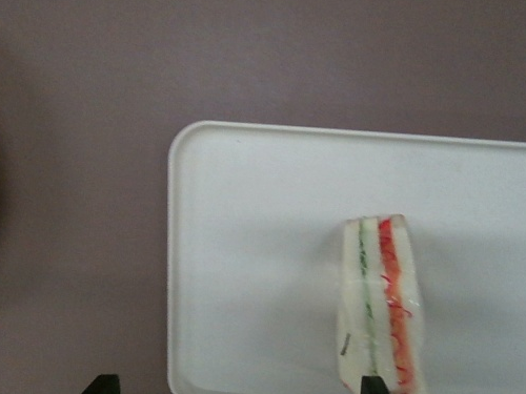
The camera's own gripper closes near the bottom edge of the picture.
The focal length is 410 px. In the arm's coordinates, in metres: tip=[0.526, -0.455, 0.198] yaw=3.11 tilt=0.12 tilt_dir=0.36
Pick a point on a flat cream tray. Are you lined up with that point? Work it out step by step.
Flat cream tray: at (250, 256)
Where the gripper would land: (283, 263)
Offset right in the image ≈ -0.028 m
Offset up in the image ≈ 0.006 m
Image right, in the arm's axes = (cos(yaw), sin(yaw)) = (cos(3.11), sin(3.11)) = (-1.000, 0.032)
Image up, in the arm's axes = (-sin(yaw), cos(yaw)) = (-0.032, -1.000)
Move = offset right · image right + offset up · image up = -0.028 · (-1.000, 0.032) + 0.006 · (-0.032, -1.000) = (0.028, -0.007) m
Target = tip + move = (0.526, -0.455) + (0.028, -0.007) = (0.554, -0.462) m
Distance to move = √(0.028² + (-0.007)²) = 0.029 m
Lined up (within 0.02 m)? 0.029 ≥ 0.02, so no
